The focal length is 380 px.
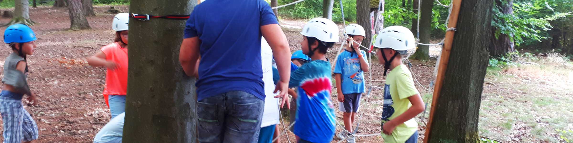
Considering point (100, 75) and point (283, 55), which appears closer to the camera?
point (283, 55)

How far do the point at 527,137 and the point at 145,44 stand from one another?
18.2 ft

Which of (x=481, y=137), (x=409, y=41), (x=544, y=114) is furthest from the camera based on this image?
(x=544, y=114)

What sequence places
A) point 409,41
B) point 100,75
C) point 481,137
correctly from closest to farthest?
point 409,41 < point 481,137 < point 100,75

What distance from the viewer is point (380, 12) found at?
10.9 meters

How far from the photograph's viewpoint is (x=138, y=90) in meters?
2.33

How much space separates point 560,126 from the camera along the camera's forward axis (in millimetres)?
6195

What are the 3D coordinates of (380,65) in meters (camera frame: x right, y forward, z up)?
(2.91, 11.64, 0.18)

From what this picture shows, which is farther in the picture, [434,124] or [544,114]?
[544,114]

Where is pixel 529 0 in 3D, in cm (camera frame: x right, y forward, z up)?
(1080, 1673, 315)

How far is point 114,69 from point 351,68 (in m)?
2.59

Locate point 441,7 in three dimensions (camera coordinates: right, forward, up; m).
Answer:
(7.83, 19.02, 3.24)

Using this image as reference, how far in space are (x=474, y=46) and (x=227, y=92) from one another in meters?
2.94

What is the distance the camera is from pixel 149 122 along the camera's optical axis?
2.35 meters

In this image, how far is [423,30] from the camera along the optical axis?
12594mm

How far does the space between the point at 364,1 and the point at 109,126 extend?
916 centimetres

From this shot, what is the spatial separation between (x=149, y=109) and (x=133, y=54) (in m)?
0.35

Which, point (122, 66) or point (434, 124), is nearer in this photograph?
point (122, 66)

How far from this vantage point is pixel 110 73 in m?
3.20

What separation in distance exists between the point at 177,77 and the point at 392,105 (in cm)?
157

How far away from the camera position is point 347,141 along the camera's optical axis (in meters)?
4.75

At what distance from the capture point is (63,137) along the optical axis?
459cm

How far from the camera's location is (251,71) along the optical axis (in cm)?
210
